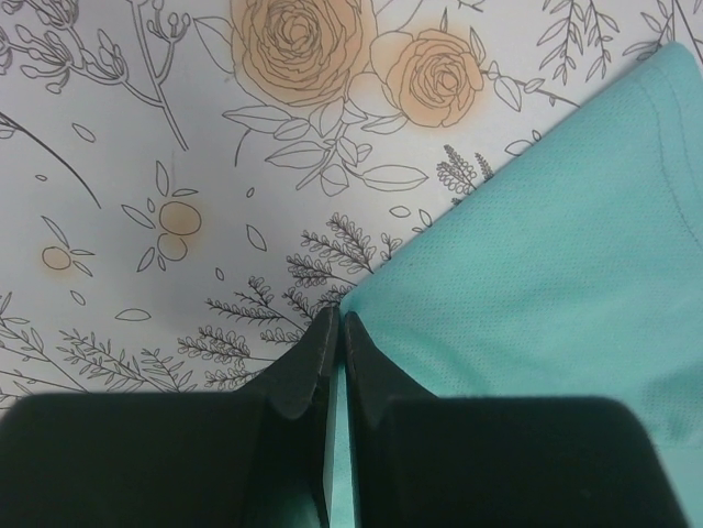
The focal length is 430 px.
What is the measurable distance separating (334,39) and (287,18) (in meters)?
0.01

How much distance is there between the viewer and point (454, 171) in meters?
0.14

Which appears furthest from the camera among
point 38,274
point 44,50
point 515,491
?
point 38,274

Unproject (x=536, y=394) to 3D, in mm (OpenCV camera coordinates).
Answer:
(77, 50, 170)

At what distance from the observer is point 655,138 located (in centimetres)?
12.9

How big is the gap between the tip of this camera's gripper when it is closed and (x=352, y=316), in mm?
15

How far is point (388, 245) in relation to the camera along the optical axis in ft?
0.47

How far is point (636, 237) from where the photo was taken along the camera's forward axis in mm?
143

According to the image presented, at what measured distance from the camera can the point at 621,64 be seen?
4.98 inches

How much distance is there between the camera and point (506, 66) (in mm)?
125

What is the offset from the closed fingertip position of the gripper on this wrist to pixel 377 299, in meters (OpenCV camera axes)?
(0.013, -0.007, -0.001)

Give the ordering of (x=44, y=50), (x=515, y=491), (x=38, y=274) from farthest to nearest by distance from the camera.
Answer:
(x=38, y=274) → (x=44, y=50) → (x=515, y=491)

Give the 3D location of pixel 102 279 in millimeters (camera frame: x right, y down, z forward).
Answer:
(-79, 4, 140)

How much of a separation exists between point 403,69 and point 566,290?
9.2 cm

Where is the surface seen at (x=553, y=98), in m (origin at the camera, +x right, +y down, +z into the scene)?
(0.063, -0.051, 0.129)

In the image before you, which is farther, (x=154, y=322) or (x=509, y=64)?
(x=154, y=322)

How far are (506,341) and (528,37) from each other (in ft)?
0.32

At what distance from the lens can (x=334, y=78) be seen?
0.402 feet

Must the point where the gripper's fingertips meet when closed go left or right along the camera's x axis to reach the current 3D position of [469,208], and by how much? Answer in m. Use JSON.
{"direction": "right", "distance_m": 0.042}

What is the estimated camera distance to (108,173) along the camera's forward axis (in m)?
0.13

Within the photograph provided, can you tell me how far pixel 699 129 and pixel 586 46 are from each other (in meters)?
0.04

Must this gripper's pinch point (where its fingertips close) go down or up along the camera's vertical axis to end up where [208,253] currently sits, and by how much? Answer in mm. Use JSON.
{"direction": "up", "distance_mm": 23}

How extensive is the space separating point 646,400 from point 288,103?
181mm

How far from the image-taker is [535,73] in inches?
4.95

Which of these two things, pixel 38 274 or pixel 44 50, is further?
pixel 38 274

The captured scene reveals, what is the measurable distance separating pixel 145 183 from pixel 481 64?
0.346 ft

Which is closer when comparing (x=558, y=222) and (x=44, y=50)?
(x=44, y=50)
